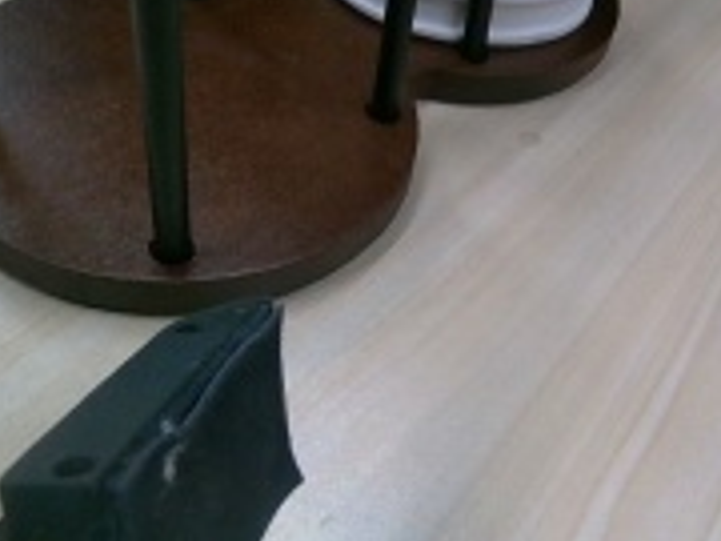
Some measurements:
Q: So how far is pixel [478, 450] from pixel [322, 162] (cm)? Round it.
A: 7 cm
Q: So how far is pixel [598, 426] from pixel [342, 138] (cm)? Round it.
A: 9 cm
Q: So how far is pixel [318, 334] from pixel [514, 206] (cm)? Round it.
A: 6 cm
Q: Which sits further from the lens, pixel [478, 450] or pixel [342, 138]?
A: pixel [342, 138]
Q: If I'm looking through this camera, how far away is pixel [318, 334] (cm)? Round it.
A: 19 cm
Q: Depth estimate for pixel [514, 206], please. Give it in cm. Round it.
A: 22 cm
